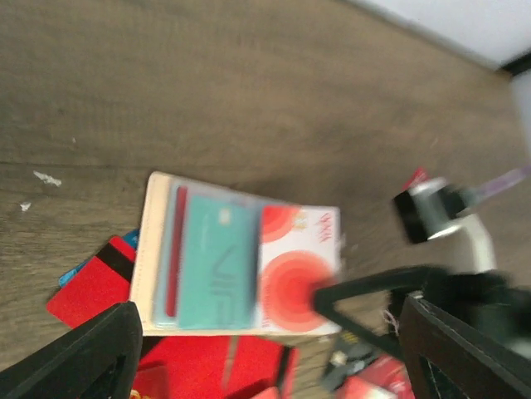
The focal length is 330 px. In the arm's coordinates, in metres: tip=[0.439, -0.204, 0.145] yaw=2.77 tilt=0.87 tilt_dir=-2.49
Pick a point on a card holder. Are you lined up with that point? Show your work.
Card holder: at (152, 249)
Spot straight below the gripper: (163, 308)
Offset right in the picture: about -0.009 m
Offset up in the picture: about 0.036 m
Picture right, in the arm's axes = (cos(yaw), sin(yaw)) = (cos(2.77), sin(2.77)) = (-0.932, 0.363)
Picture up, in the arm's axes = (-sin(yaw), cos(yaw)) = (-0.363, -0.932)
Move = offset right * picture right + offset up * picture up = -0.009 * (-0.932, 0.363) + 0.036 * (-0.363, -0.932) = (-0.005, -0.037) m
Target = tip + move = (0.439, -0.204) + (-0.005, -0.037) = (0.434, -0.241) m
Length of the move = sqrt((-0.005)^2 + (-0.037)^2) = 0.037 m
Lined up (within 0.02 m)? 0.037 >= 0.02, so no
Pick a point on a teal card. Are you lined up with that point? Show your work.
Teal card: at (216, 266)
Spot straight below the gripper: (163, 308)
Offset right in the picture: about 0.032 m
Offset up in the picture: about 0.026 m
Picture right, in the arm's axes = (cos(yaw), sin(yaw)) = (cos(2.77), sin(2.77)) = (-0.932, 0.363)
Picture up, in the arm's axes = (-sin(yaw), cos(yaw)) = (-0.363, -0.932)
Move = offset right * picture right + offset up * picture up = 0.032 * (-0.932, 0.363) + 0.026 * (-0.363, -0.932) = (-0.039, -0.013) m
Target = tip + move = (0.439, -0.204) + (-0.039, -0.013) = (0.400, -0.217) m
Length of the move = sqrt((-0.039)^2 + (-0.013)^2) = 0.041 m
Lined up (within 0.02 m)? 0.041 >= 0.02, so no
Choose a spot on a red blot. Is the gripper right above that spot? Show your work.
Red blot: at (286, 278)
Spot straight below the gripper: (163, 308)
Offset right in the picture: about 0.074 m
Offset up in the picture: about 0.018 m
Picture right, in the arm's axes = (cos(yaw), sin(yaw)) = (cos(2.77), sin(2.77)) = (-0.932, 0.363)
Picture up, in the arm's axes = (-sin(yaw), cos(yaw)) = (-0.363, -0.932)
Move = offset right * picture right + offset up * picture up = 0.074 * (-0.932, 0.363) + 0.018 * (-0.363, -0.932) = (-0.076, 0.010) m
Target = tip + move = (0.439, -0.204) + (-0.076, 0.010) = (0.363, -0.194) m
Length of the move = sqrt((-0.076)^2 + 0.010^2) = 0.077 m
Lined up (within 0.02 m)? 0.077 >= 0.02, so no
